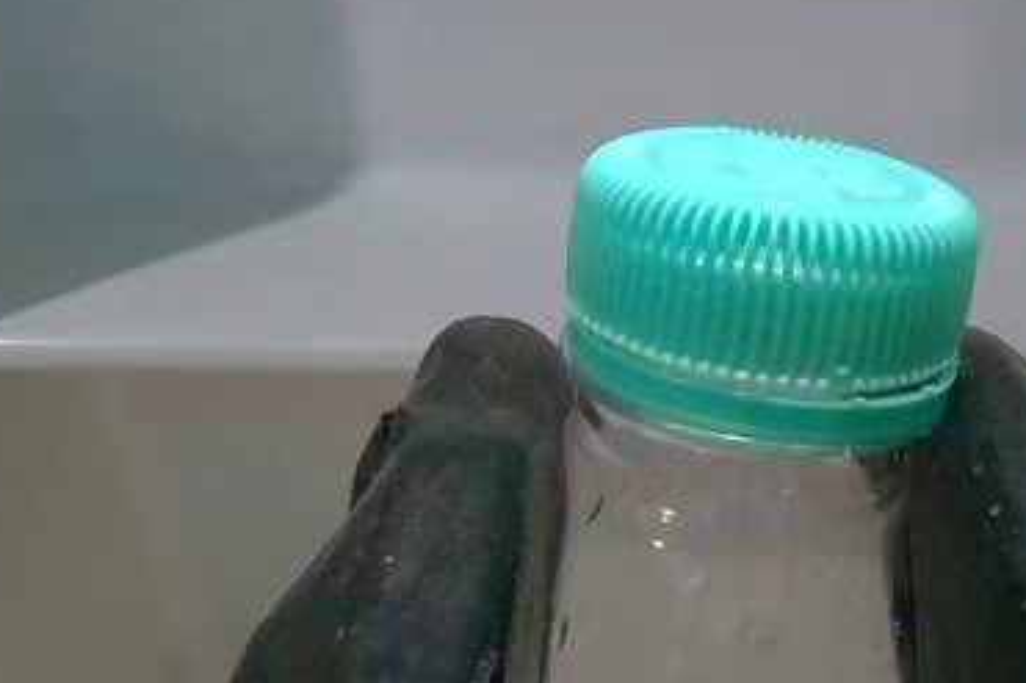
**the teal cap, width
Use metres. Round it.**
0.03

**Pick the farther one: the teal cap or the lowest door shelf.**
lowest door shelf

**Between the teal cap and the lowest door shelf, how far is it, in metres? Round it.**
0.19

